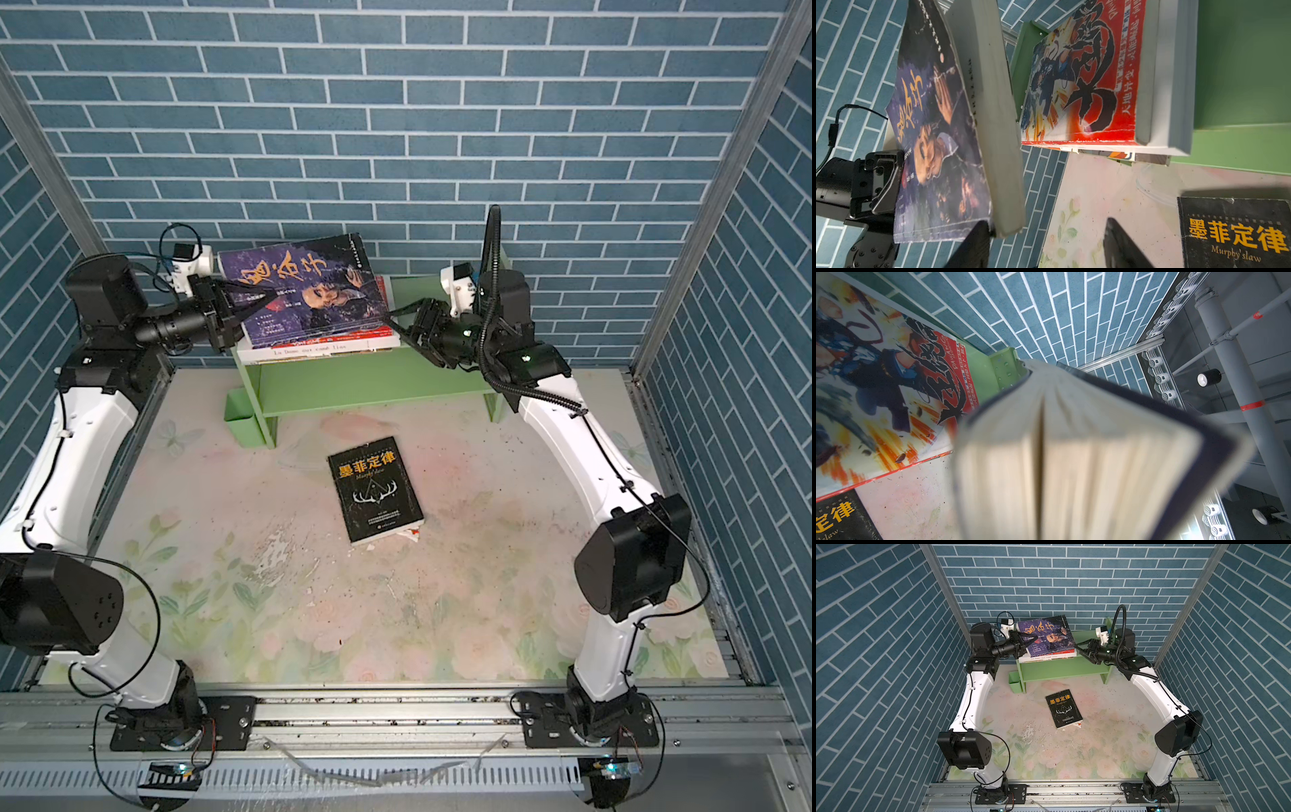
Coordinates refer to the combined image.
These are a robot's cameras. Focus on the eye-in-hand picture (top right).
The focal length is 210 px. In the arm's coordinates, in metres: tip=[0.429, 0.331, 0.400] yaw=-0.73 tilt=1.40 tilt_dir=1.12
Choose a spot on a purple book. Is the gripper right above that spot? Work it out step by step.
Purple book: pixel (940, 126)
Going straight down, the gripper lands at: (1040, 229)
Offset right in the image ~ -0.030 m
Offset up in the image ~ 0.054 m
Image right, in the arm's axes = (cos(yaw), sin(yaw)) = (cos(-0.73), sin(-0.73)) = (0.745, -0.667)
Image up, in the arm's axes = (-sin(yaw), cos(yaw)) = (0.667, 0.745)
Move = offset right * image right + offset up * image up = -0.030 * (0.745, -0.667) + 0.054 * (0.667, 0.745) = (0.014, 0.060) m
New position = tip + move = (0.429, 0.331) + (0.014, 0.060) = (0.443, 0.391) m
Distance to move = sqrt(0.014**2 + 0.060**2) = 0.062 m
Lined up (within 0.02 m)? 0.062 >= 0.02, so no
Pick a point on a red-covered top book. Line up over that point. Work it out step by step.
Red-covered top book: pixel (1087, 71)
Going straight down, the gripper lands at: (1040, 229)
Offset right in the image ~ 0.014 m
Offset up in the image ~ 0.132 m
Image right, in the arm's axes = (cos(yaw), sin(yaw)) = (cos(-0.73), sin(-0.73)) = (0.745, -0.667)
Image up, in the arm's axes = (-sin(yaw), cos(yaw)) = (0.667, 0.745)
Move = offset right * image right + offset up * image up = 0.014 * (0.745, -0.667) + 0.132 * (0.667, 0.745) = (0.098, 0.089) m
New position = tip + move = (0.429, 0.331) + (0.098, 0.089) = (0.527, 0.420) m
Distance to move = sqrt(0.098**2 + 0.089**2) = 0.132 m
Lined up already (within 0.02 m)? 0.132 >= 0.02, so no
